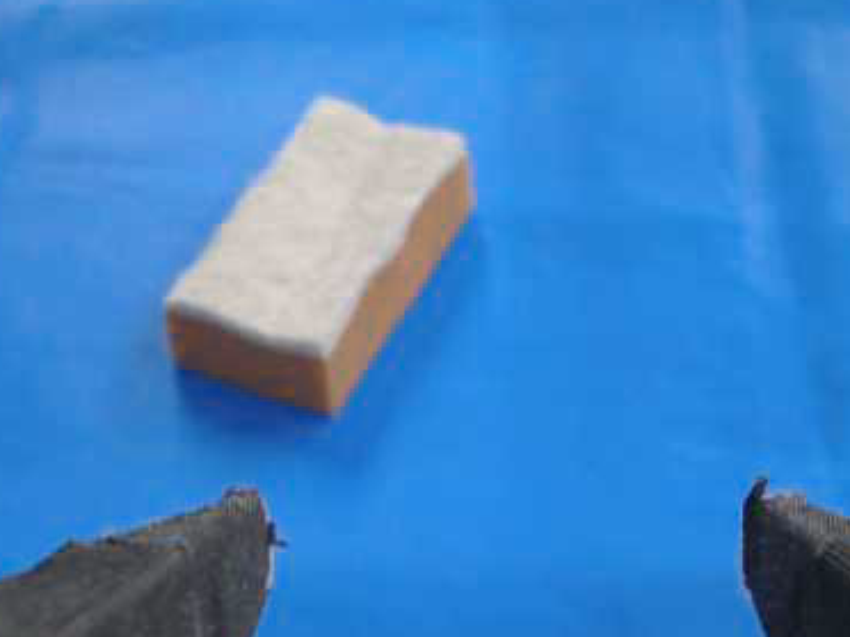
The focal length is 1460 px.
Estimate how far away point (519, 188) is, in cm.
50.5
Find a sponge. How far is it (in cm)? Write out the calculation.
Location: (323, 252)
Edge pixels: (240, 197), (406, 307)
Apparent span = sqrt((406 - 240)**2 + (307 - 197)**2) = 199 px
Physical span ~ 6.1 cm
Depth = focal length * physical span / apparent span = 1460 * 6.1 / 199 = 44.8 cm
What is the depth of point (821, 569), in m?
0.136
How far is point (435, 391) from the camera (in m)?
0.443
